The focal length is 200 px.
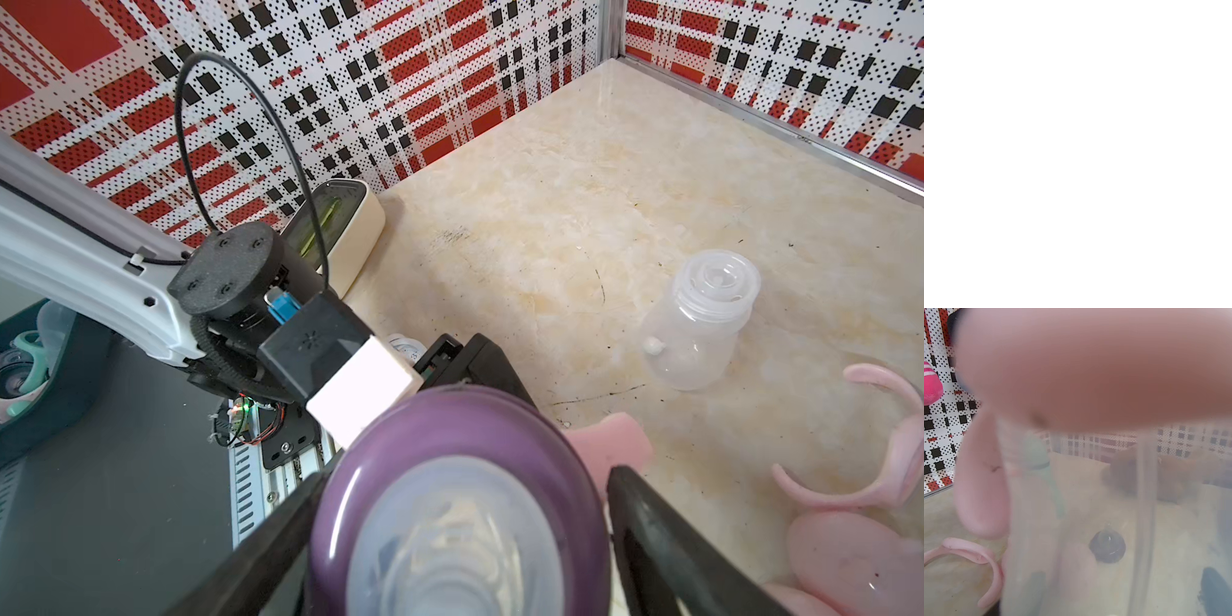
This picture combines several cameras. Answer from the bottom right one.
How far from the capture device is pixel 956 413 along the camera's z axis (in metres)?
0.638

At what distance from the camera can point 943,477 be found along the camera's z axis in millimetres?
644

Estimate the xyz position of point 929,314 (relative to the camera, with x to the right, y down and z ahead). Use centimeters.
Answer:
(-31.4, -30.3, 54.0)

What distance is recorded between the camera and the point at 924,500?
1.806ft

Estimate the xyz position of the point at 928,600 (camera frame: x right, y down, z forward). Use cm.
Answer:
(-18.4, 16.5, 30.4)

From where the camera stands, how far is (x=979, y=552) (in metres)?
0.325

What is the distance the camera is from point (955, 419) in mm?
640

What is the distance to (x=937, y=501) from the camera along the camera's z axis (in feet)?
1.782

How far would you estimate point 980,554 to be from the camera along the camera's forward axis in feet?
1.096

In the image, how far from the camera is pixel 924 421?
0.584m

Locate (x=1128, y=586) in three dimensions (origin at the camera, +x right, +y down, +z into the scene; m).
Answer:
(0.036, 0.082, 0.139)

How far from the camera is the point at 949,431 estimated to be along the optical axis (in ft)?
2.077
